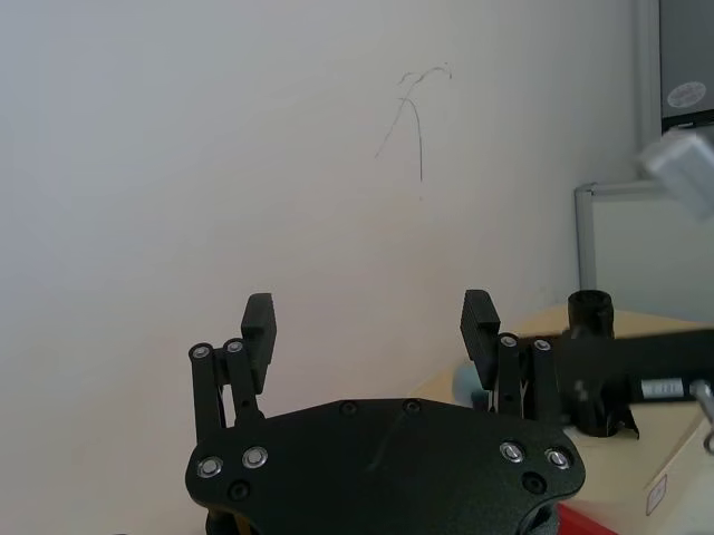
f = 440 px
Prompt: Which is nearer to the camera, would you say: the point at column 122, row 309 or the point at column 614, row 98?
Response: point at column 122, row 309

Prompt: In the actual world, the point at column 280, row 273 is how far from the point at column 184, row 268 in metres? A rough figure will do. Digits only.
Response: 0.11

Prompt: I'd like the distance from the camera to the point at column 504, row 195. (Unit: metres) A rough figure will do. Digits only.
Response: 0.76

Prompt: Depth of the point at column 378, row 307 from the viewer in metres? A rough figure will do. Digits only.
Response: 0.59

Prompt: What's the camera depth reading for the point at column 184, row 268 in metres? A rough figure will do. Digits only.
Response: 0.42

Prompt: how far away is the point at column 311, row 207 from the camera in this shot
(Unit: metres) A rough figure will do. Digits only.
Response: 0.51

